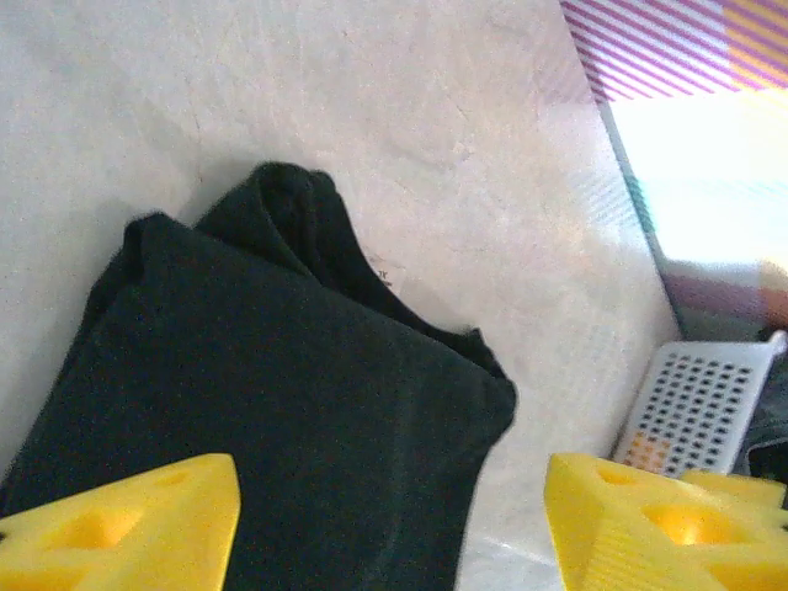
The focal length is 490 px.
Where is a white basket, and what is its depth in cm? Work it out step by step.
Pixel: (696, 413)
Opposite edges: (647, 375), (751, 419)
Apparent size = √((751 − 647)² + (419 − 375)²) = 113 px
Actual size ≈ 10.4 cm
Depth = focal length × actual size / apparent size = 490 × 10.4 / 113 = 45.1 cm
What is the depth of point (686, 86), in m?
0.313
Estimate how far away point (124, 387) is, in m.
0.154
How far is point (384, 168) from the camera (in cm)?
22.8
